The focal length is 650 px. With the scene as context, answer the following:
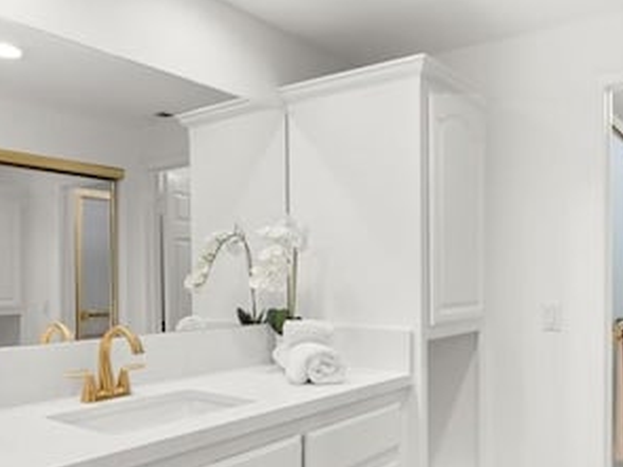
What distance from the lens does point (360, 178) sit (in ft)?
7.52

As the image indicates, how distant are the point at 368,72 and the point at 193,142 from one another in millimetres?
639

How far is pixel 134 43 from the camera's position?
206 centimetres

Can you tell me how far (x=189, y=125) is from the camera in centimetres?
224

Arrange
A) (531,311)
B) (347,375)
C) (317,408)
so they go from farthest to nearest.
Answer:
(531,311) → (347,375) → (317,408)

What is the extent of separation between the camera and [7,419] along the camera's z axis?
1.57 m

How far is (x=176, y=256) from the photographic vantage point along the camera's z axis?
7.24 ft

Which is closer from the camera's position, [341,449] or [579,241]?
[341,449]

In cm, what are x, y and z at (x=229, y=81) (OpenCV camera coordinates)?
(-28, -53, 237)

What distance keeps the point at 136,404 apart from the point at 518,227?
5.17ft

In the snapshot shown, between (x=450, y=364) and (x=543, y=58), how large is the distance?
1268 millimetres

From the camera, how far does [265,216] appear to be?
2467 mm

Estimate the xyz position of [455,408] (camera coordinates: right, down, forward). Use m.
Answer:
(0.60, 0.73, 2.61)

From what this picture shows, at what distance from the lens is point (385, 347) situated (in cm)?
218

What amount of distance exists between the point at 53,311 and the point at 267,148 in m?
0.99

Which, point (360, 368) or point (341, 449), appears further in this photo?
point (360, 368)

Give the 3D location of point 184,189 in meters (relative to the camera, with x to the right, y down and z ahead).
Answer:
(-0.42, -0.14, 2.26)

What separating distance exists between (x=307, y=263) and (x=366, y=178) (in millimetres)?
398

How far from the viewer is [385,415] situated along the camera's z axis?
2.01 meters

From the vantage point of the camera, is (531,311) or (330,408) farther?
(531,311)

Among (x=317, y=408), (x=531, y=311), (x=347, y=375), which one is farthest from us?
(x=531, y=311)

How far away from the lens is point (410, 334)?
2133 mm

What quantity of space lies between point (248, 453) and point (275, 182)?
1192mm
